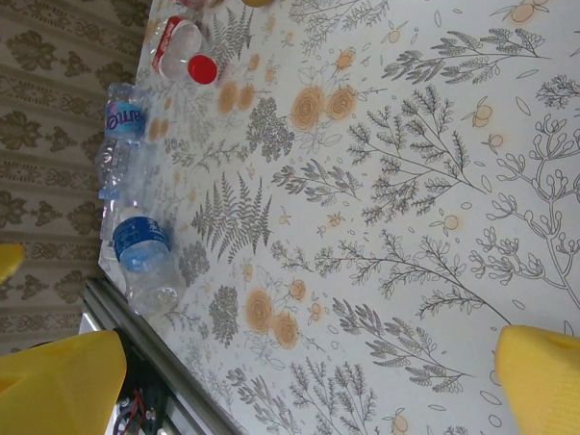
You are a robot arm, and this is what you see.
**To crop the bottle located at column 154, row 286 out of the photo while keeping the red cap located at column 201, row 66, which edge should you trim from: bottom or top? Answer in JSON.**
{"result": "bottom"}

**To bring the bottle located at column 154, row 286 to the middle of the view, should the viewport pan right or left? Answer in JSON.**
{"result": "left"}

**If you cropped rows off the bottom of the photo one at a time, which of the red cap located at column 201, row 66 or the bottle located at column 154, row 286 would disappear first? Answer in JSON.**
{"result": "the bottle"}

